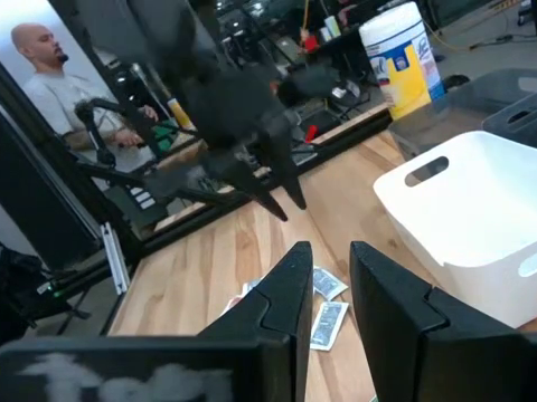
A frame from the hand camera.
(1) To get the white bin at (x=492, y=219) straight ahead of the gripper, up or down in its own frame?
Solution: down
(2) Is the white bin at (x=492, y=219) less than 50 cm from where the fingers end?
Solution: yes
